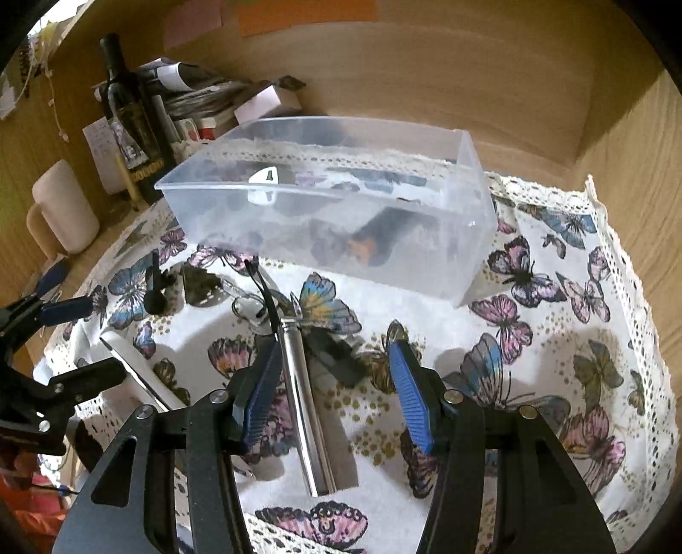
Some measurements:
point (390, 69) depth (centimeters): 26
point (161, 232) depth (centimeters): 25
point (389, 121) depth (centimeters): 23
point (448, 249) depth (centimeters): 14
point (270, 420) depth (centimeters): 13
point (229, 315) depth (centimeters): 18
